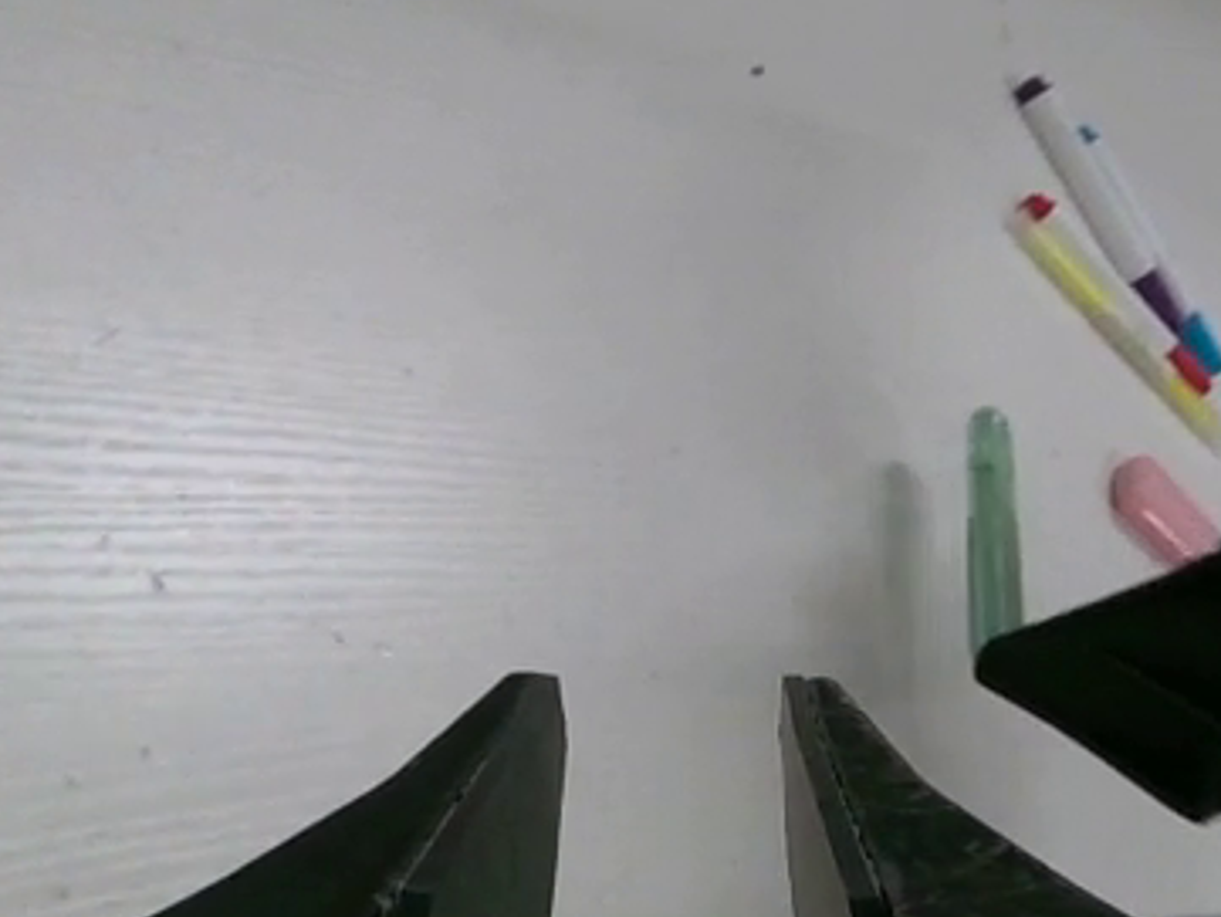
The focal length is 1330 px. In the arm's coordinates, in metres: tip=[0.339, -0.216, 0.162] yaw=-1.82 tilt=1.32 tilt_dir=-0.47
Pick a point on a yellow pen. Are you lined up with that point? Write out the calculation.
Yellow pen: at (1053, 248)
Where the gripper would land, going straight down: (194, 840)
Offset right in the picture ≈ 0.290 m
Offset up in the picture ≈ 0.245 m
Picture right, in the arm's axes = (cos(yaw), sin(yaw)) = (cos(-1.82), sin(-1.82)) = (-0.247, -0.969)
Picture up, in the arm's axes = (-sin(yaw), cos(yaw)) = (0.969, -0.247)
Move = offset right · picture right + offset up · picture up = 0.290 · (-0.247, -0.969) + 0.245 · (0.969, -0.247) = (0.166, -0.342) m
Target = tip + move = (0.339, -0.216) + (0.166, -0.342) = (0.505, -0.558) m
Distance to move = √(0.166² + (-0.342)²) = 0.380 m
Lined up (within 0.02 m)? 0.380 ≥ 0.02, so no
